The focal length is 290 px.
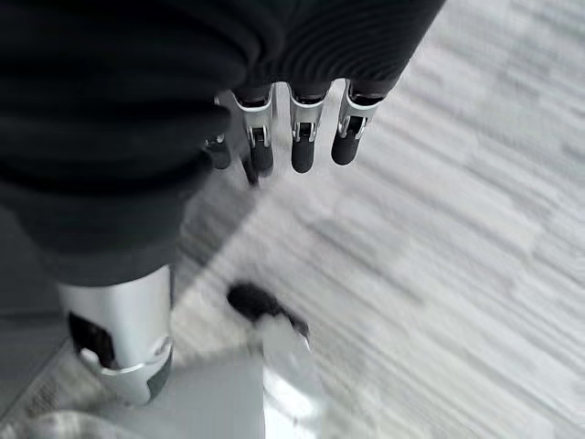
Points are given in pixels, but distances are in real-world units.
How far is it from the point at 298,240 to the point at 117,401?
0.448m

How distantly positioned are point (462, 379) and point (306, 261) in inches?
14.36

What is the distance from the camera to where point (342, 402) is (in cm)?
54.4

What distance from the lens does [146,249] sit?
0.219 ft

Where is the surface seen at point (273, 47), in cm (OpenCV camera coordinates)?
(-0.1, -4.6, 7.2)

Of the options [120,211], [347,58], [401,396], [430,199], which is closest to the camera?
[120,211]

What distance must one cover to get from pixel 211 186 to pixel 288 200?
17.9 centimetres

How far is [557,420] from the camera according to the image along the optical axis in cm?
52.6

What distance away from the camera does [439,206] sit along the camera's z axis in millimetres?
634

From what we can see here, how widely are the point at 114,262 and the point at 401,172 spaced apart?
2.256 feet

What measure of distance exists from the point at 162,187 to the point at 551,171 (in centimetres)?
87.6

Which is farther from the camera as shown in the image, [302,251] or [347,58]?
[302,251]

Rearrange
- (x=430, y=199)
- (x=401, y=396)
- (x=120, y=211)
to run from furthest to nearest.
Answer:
(x=430, y=199) > (x=401, y=396) > (x=120, y=211)

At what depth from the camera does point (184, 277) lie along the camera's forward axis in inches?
24.10

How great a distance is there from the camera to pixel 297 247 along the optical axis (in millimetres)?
620

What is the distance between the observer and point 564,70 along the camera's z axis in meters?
0.720

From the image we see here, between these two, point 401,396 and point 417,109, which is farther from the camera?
point 417,109

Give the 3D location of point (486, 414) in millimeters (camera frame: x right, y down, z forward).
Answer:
(383, 334, 532)

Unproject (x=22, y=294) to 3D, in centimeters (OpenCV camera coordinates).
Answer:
(-21.1, 5.1, 24.0)

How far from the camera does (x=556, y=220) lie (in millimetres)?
620

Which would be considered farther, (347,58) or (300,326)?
(300,326)

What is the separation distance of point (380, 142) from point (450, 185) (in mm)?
180

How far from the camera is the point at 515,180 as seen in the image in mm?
645
